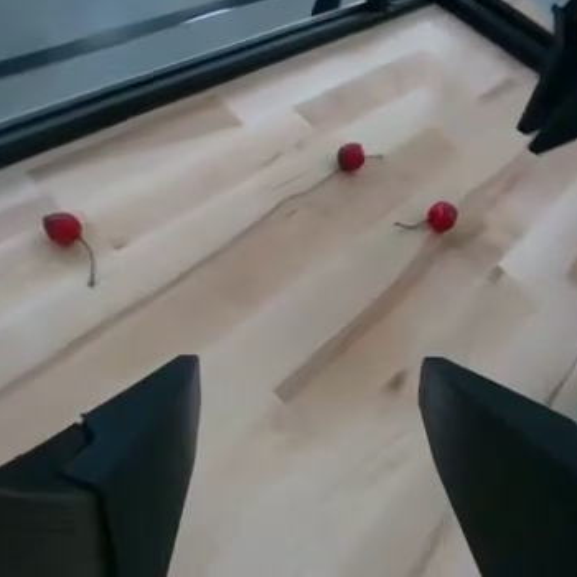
In the camera image, which way should you not move to go from the small red cherry near 63,225 toward the small red berry near 351,154, right or left? Answer: left
To pan the camera from the small red berry near 351,154 toward the stem near 91,282, which way should it turn, left or right? Answer: left
If the camera pans left, will the stem near 91,282 drift toward the middle of the frame? Answer: yes
Suppose you stand behind the camera facing the same way. Which shoulder, right or left, is the small red cherry near 63,225 farther from? Answer: right
With scissors working down from the picture's top, which of the small red berry near 351,154 or the stem near 91,282 do they reach first? Answer: the small red berry
